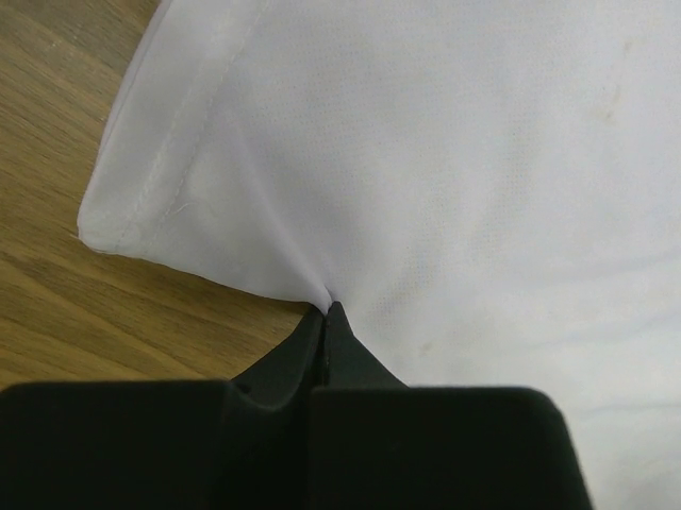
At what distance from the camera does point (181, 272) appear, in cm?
~13.5 cm
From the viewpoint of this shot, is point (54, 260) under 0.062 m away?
no
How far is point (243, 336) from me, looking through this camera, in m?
~0.153 m
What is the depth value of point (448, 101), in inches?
~4.8 in
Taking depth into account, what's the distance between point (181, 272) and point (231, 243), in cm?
~2.0 cm
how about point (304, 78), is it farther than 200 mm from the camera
no
